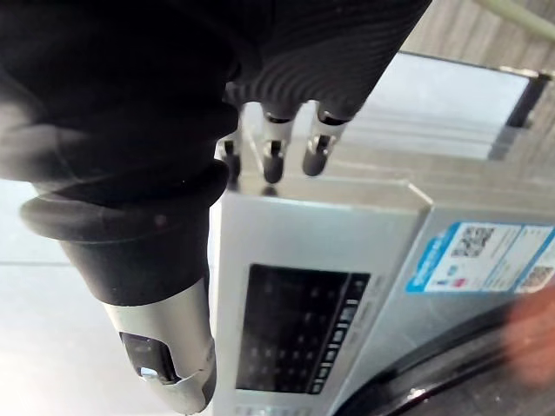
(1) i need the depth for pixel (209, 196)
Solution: Its depth is about 64 millimetres.
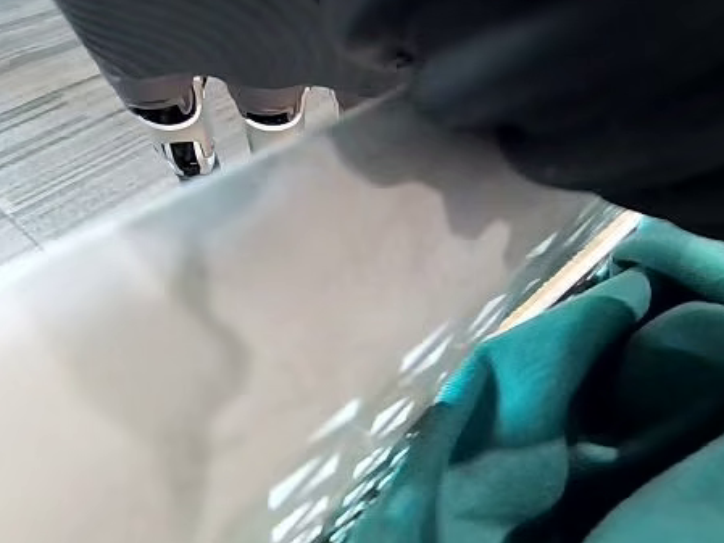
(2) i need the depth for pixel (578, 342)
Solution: Its depth is about 105 millimetres.
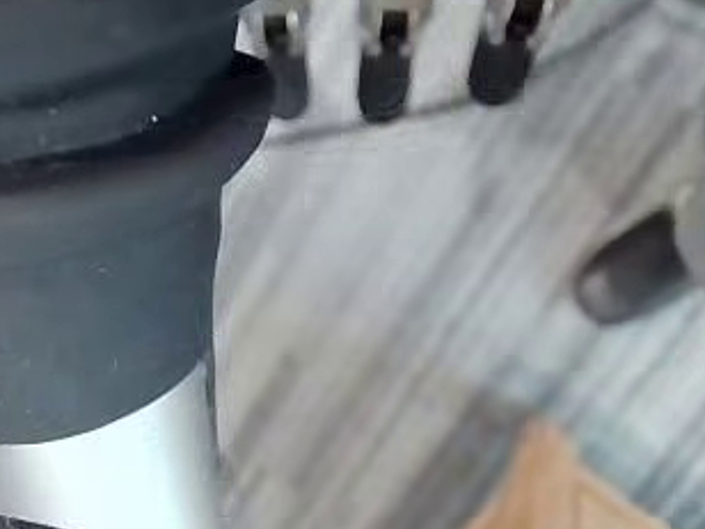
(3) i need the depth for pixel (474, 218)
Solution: Its depth is about 604 millimetres.
